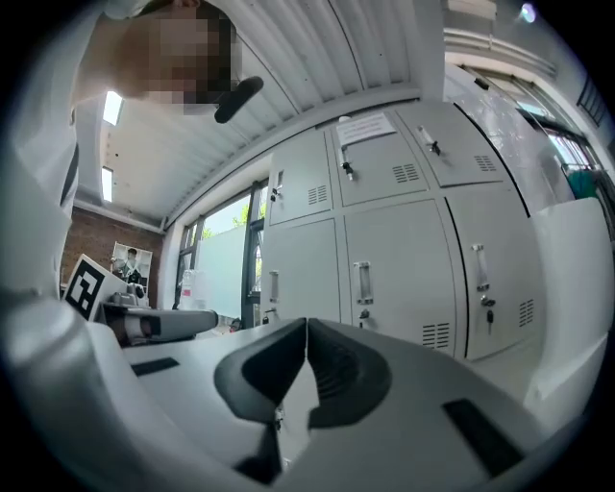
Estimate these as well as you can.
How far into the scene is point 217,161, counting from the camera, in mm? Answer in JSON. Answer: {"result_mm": 1768}
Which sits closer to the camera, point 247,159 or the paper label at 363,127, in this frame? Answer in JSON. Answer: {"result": "paper label at 363,127"}
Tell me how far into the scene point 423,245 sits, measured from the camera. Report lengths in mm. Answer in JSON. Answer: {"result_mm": 303}
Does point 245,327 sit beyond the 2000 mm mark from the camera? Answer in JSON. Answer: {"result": false}
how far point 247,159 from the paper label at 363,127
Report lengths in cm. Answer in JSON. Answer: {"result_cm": 166.8}
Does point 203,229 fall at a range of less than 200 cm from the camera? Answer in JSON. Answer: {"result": false}
